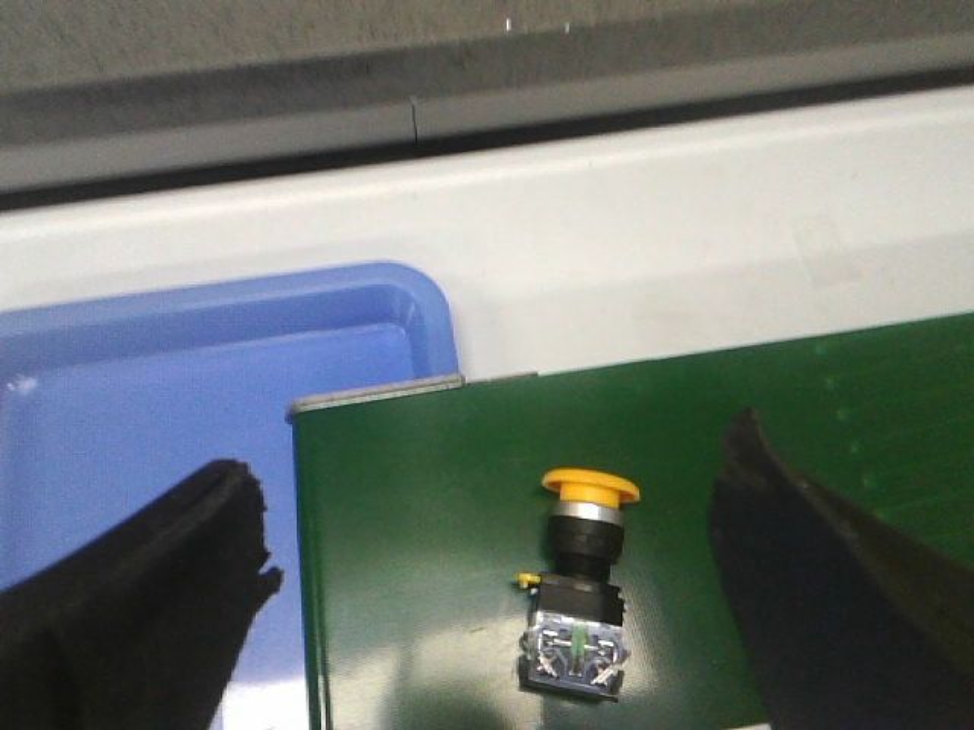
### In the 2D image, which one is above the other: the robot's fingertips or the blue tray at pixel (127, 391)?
The blue tray at pixel (127, 391) appears above the robot's fingertips in the 2D image.

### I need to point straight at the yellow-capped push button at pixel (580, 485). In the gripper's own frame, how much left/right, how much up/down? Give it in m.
It's 0.038 meters right and 0.082 meters down in the gripper's frame.

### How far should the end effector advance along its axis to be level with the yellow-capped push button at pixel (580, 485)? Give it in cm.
14.9 centimeters.

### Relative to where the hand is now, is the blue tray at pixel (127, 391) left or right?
That's left.

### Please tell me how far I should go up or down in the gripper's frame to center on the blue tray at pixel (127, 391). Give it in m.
In the gripper frame, the vertical correction needed to align with the blue tray at pixel (127, 391) is 0.091 meters down.

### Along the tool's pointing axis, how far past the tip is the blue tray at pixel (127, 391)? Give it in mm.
257 millimeters.

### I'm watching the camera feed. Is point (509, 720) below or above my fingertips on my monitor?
Point (509, 720) appears below the fingertips in the photo.

